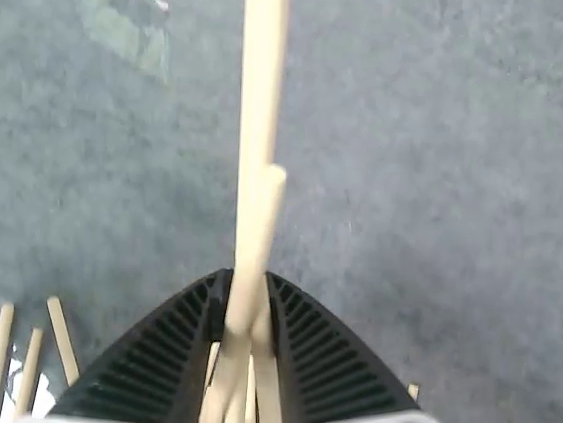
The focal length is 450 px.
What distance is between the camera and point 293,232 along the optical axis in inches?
9.31

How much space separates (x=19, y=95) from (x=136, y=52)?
0.229ft

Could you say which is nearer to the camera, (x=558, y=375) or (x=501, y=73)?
(x=558, y=375)

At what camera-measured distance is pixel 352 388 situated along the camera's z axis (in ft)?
0.29

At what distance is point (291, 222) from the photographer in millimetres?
238

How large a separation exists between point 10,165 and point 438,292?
0.24 meters

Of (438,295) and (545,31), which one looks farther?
(545,31)

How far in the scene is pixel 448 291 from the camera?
0.23 metres

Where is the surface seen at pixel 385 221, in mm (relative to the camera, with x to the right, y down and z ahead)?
(55, 5, 238)

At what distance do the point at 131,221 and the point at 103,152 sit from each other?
0.04m

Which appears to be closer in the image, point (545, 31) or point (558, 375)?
point (558, 375)

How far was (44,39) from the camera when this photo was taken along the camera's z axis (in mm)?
264

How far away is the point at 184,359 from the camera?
0.309ft

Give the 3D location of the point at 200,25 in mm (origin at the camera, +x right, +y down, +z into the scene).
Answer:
(-48, -109, 266)

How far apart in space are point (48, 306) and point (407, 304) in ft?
0.59

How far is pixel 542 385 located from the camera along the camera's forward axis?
0.22 meters

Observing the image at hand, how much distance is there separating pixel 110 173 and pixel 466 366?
208 mm

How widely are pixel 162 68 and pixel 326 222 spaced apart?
129mm

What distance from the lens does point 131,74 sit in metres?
0.26

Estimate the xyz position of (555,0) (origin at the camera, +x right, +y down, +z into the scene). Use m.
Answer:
(0.163, -0.126, 0.269)

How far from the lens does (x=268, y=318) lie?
12.0 centimetres
